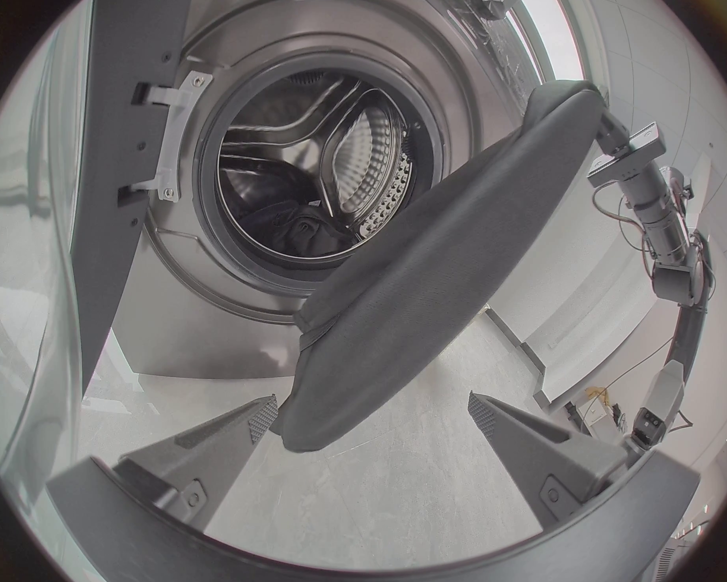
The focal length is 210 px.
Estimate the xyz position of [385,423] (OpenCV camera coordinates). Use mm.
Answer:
(62, 373, 513)

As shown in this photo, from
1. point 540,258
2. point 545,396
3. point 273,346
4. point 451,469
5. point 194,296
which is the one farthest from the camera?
point 540,258

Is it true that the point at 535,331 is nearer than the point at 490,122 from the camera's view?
No

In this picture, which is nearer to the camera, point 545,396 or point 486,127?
point 486,127

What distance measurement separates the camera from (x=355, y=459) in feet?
1.299

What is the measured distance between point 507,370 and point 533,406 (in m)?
0.350

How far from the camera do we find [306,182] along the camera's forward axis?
1.507 feet

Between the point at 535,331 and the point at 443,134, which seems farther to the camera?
the point at 535,331

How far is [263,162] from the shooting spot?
0.389 metres

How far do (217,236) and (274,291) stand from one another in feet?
0.387

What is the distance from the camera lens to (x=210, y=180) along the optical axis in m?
0.163

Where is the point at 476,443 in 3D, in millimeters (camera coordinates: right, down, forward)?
(416, 565, 584)

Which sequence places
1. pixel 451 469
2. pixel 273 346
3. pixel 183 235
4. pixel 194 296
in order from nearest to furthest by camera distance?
pixel 183 235
pixel 194 296
pixel 273 346
pixel 451 469

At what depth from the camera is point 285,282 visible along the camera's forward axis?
0.979ft

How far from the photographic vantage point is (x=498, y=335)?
1788 millimetres

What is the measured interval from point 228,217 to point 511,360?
80.21 inches

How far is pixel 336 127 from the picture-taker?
389 mm

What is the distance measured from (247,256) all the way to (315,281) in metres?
0.112

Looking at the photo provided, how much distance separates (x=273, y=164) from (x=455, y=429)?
0.965 metres

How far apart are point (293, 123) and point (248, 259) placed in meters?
0.332

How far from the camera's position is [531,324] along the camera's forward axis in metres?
1.800

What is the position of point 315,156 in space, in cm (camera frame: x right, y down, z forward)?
(-11.1, -31.0, 41.7)

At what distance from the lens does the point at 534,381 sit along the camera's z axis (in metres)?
1.434
